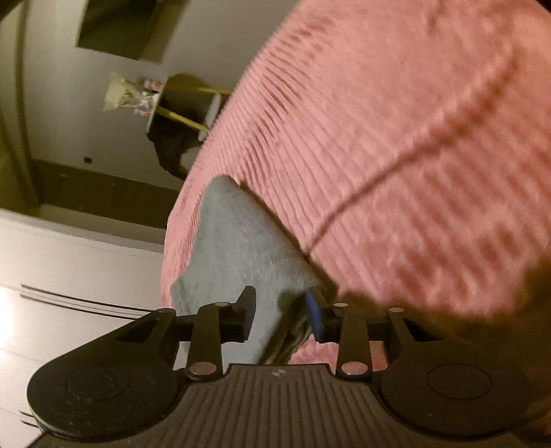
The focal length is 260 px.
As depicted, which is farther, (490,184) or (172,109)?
(172,109)

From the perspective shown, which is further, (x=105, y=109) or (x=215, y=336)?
(x=105, y=109)

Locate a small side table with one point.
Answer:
[179,107]

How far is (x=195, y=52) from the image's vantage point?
1475mm

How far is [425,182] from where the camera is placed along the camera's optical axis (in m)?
0.136

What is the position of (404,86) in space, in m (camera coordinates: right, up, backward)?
(0.092, 0.109, -0.152)

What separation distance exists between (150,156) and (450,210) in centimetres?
273.7

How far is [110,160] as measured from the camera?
226.9 cm

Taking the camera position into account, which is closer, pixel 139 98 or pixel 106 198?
pixel 139 98

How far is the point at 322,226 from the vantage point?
0.210 metres

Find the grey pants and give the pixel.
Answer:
(234, 248)

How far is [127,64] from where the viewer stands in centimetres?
139.8

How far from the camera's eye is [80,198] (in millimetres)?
2604

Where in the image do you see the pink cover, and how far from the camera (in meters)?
(396, 138), 0.157 meters

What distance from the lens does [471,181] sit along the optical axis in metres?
0.111

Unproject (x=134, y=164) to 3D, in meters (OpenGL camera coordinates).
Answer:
(-1.543, 0.744, -2.387)

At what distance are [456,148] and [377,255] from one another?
0.085m

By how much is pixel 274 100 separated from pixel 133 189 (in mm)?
2895

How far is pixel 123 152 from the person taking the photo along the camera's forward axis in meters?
2.210

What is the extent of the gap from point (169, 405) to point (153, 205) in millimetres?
3216
